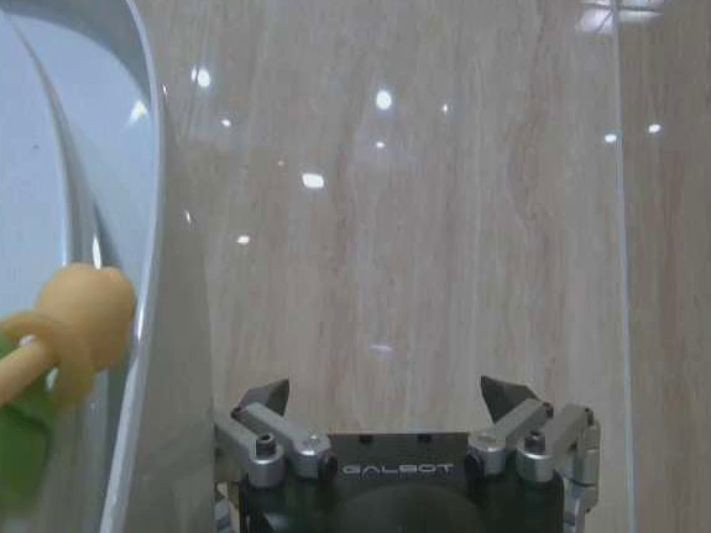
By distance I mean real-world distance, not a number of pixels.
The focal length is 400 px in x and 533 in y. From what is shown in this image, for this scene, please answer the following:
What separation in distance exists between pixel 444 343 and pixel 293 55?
294 millimetres

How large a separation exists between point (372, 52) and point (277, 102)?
116 mm

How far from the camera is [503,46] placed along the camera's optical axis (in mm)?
453

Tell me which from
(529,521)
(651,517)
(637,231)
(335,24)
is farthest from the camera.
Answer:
(335,24)

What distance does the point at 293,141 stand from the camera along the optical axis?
1.464 ft

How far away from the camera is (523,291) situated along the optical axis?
0.405m

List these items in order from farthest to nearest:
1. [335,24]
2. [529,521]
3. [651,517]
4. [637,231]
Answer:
[335,24] → [637,231] → [651,517] → [529,521]

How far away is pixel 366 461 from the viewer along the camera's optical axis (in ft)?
0.424

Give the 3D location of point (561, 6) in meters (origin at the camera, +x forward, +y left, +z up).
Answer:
(0.459, -0.242, 0.228)

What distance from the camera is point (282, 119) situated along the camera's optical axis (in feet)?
1.479

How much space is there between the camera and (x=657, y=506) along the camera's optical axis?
346 mm

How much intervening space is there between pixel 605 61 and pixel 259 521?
508mm

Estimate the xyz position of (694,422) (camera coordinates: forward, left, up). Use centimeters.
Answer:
(31.3, -27.6, -9.5)

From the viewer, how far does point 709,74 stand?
0.323m

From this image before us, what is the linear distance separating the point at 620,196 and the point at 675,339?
0.427 ft

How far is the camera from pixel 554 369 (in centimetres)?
38.9

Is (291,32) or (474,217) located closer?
(474,217)

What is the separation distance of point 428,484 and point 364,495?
0.065 ft

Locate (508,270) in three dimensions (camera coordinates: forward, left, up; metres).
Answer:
(0.409, -0.159, -0.003)

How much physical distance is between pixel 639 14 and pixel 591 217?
0.575 ft

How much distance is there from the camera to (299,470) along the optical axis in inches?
4.90

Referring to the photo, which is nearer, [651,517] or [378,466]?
[378,466]

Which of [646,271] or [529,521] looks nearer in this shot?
[529,521]
